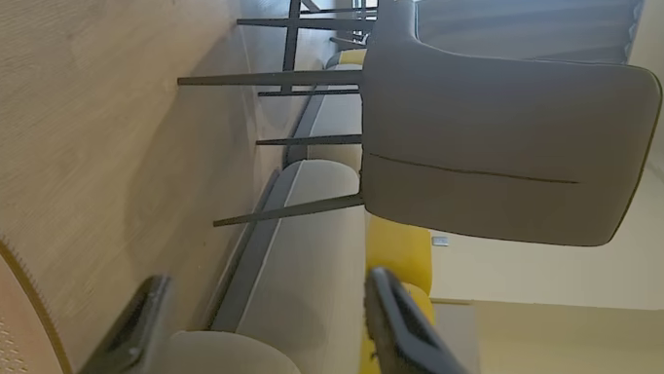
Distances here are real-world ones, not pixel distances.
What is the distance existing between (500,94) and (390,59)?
0.770ft

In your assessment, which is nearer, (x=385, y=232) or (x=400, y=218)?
(x=400, y=218)

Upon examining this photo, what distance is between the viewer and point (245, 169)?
4.932 feet

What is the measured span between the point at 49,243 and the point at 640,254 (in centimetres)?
312.0

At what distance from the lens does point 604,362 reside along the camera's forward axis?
8.532 feet

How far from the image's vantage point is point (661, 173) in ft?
11.721

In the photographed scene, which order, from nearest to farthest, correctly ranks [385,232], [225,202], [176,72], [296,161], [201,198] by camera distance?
[176,72]
[201,198]
[225,202]
[296,161]
[385,232]

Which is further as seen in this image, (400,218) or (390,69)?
(400,218)

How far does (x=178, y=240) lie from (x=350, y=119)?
1.268 m

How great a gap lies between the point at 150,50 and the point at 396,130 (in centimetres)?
53.2

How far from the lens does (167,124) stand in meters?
0.992

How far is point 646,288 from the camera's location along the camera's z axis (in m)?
2.620

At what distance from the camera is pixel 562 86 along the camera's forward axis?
92.5 cm

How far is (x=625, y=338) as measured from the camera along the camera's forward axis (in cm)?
261.2

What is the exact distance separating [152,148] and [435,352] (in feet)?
3.040

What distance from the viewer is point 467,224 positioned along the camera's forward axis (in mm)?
1114

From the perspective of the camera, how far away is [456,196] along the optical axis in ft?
3.532

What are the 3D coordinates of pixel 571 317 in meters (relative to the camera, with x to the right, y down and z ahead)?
(1.262, 0.689, 2.584)

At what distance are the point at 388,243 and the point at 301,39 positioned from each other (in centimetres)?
104.2

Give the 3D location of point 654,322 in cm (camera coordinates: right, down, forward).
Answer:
(166.1, 70.4, 253.9)

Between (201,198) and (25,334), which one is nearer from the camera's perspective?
(25,334)

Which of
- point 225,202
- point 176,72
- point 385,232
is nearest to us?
point 176,72

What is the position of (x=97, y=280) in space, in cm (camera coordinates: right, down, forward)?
(-38.8, 15.2, 74.1)
